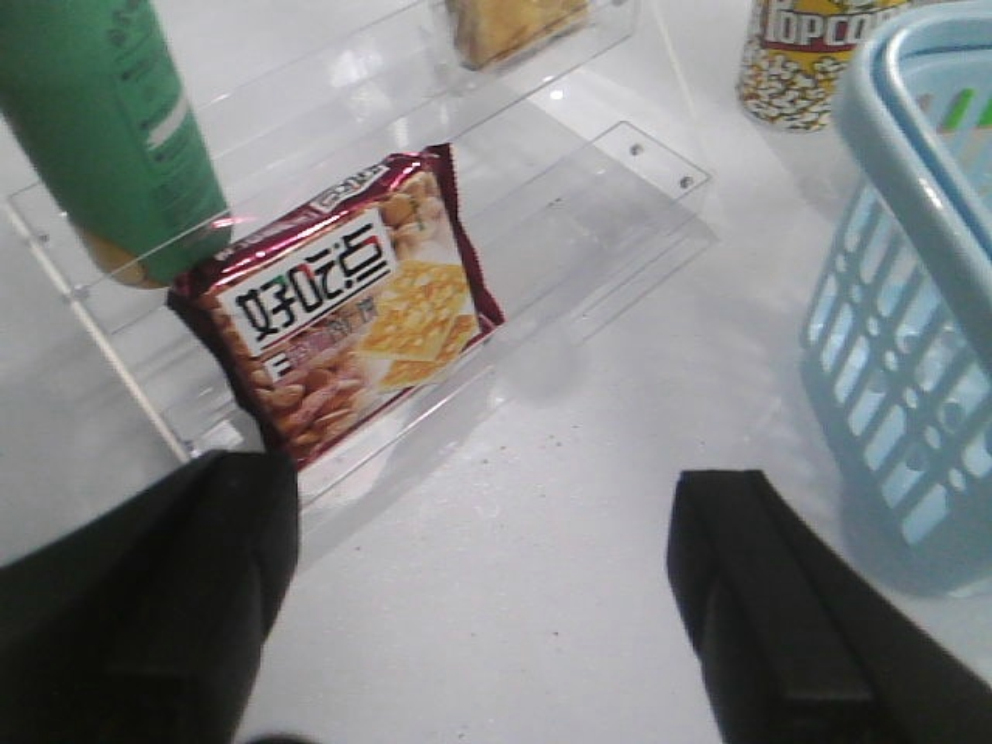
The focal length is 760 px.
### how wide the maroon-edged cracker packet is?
The breadth of the maroon-edged cracker packet is about 13.7 cm.

